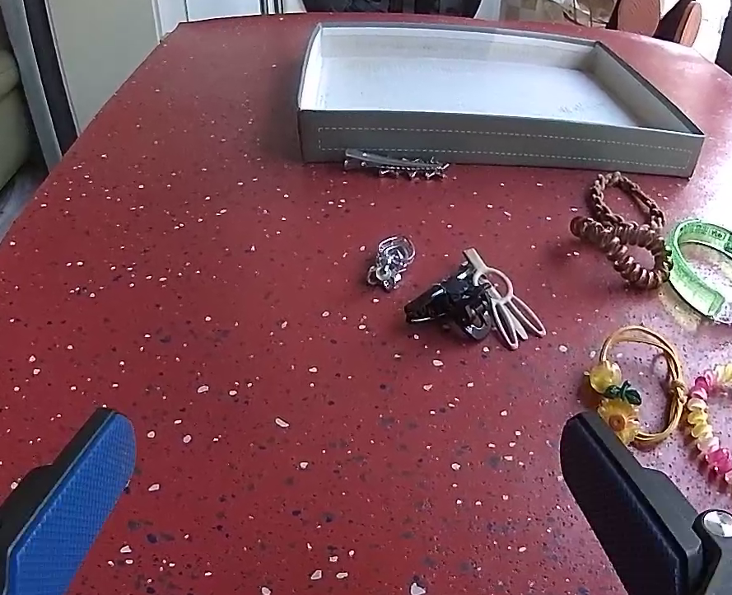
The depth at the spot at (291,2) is 115.8 centimeters.
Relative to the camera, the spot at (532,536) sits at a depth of 15.4 centimeters.
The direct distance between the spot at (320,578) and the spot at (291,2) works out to 133.8 centimeters.
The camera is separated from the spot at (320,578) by 14.4 centimeters.
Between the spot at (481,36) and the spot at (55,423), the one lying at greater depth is the spot at (481,36).
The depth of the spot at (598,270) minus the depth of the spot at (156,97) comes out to -15.2 centimeters.
